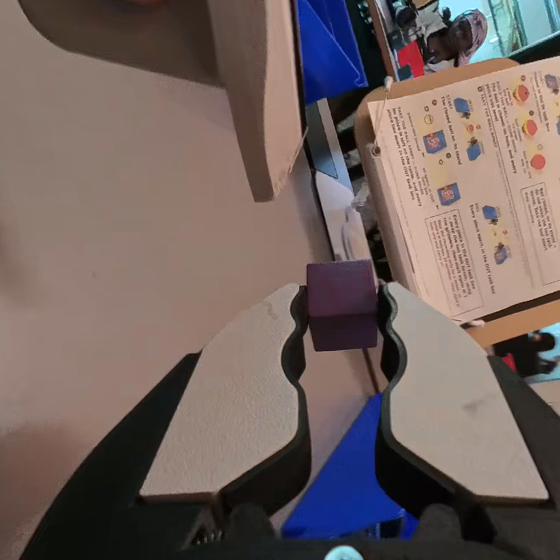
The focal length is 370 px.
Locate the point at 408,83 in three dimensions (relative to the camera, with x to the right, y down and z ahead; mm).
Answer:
(156, -231, 443)

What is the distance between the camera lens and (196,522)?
0.059 meters

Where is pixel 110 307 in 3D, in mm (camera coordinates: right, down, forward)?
(-90, 17, 223)

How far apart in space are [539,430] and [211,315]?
0.242 meters

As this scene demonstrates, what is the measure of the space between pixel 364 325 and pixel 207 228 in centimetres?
21.1

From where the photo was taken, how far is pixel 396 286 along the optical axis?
11.8cm

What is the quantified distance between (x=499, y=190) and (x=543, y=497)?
469mm

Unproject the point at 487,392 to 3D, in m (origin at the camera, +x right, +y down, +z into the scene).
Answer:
(0.046, 0.025, 0.074)

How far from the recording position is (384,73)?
1789mm

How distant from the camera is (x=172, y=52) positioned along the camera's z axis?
9.7 centimetres

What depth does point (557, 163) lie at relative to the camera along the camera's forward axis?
1.420 feet

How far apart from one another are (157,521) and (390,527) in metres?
0.367

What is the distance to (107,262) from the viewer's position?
23.1cm

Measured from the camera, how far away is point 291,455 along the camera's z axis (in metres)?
0.069

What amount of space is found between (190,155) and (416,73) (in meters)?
1.918

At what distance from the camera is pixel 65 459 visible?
18.0 centimetres

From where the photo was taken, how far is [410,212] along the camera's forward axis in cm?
43.1
